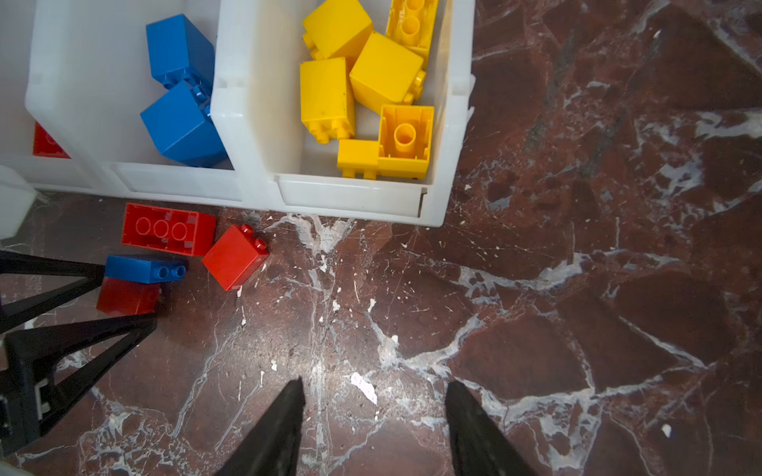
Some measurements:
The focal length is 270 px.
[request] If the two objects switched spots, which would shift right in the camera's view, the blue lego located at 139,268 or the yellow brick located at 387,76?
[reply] the blue lego
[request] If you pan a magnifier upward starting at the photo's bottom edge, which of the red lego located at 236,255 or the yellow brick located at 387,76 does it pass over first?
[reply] the red lego
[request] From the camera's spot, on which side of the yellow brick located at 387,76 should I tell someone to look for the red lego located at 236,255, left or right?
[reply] left
